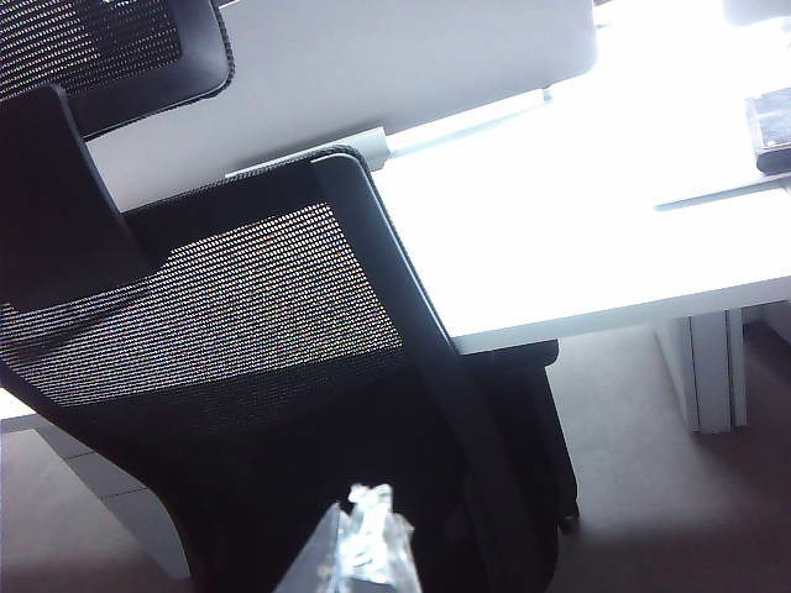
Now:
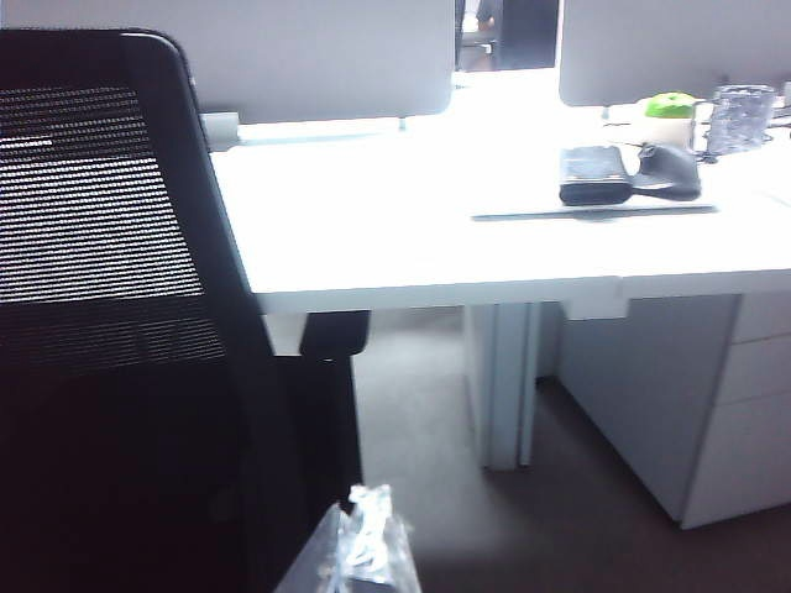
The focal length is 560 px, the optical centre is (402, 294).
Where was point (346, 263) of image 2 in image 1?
[528, 286]
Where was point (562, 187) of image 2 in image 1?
[759, 156]
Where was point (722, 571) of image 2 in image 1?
out of view
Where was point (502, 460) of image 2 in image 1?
[714, 422]
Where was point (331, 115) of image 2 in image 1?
[473, 103]
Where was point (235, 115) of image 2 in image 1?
[380, 130]
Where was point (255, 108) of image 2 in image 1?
[396, 117]
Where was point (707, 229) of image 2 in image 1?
out of view
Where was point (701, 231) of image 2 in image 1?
out of view
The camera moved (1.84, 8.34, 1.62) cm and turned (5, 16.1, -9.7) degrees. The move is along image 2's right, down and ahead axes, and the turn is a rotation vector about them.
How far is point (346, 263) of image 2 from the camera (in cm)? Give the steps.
In image 1: (528, 286)
Lens distortion: small
With the camera's turn undone = (528, 286) rotated by (-5, -16.1, 9.7) degrees = (365, 342)
Parallax in y = 342 − 263 = 79 px
Pixels from centre = 342 − 294 = 48 px
Depth = (focal length × move down − pixels from centre × move ahead) / parallax = (560 × 8.34 − 48 × 1.62) / 79 = (4670.4 − 77.76) / 79 = 4592.64 / 79 = 58.1 cm
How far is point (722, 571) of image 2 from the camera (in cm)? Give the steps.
In image 1: out of view, so can't triangulate
Depth ≈ 105.0 cm
